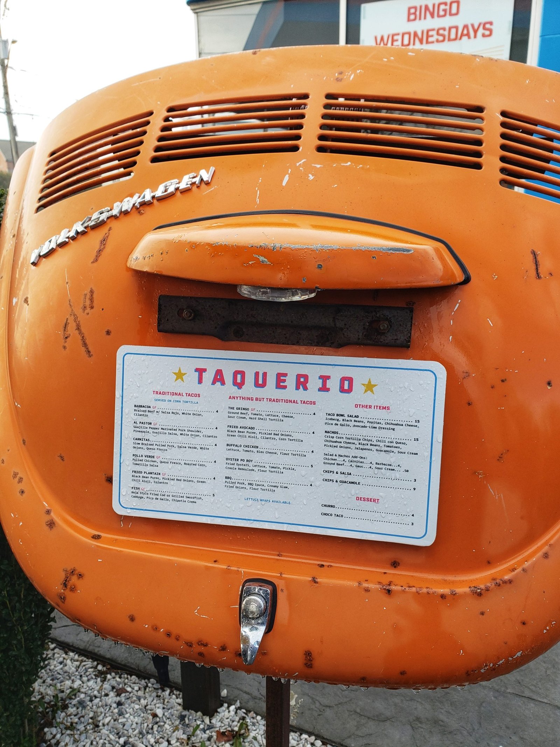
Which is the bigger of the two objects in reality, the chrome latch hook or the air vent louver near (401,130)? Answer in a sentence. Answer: The air vent louver is larger.
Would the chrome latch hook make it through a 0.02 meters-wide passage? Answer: no
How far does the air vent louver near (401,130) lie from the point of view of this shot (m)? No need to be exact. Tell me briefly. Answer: Depth: 0.89 meters.
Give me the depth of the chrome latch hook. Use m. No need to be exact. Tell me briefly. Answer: 0.83 meters, roughly.
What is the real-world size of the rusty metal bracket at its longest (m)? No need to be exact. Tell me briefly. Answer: Roughly 0.31 meters at its longest.
